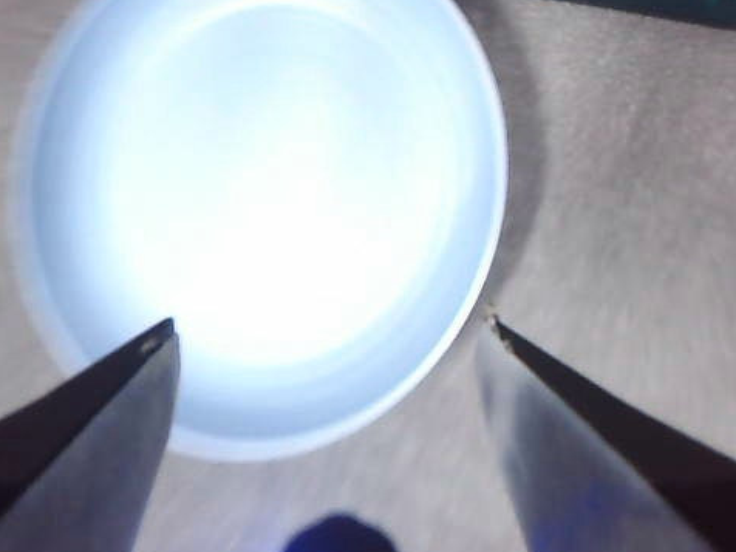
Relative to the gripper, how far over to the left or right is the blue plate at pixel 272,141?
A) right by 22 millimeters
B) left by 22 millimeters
B)
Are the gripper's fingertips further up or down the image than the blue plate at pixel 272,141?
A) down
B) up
A)
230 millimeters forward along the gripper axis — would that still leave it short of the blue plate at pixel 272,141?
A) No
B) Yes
A)
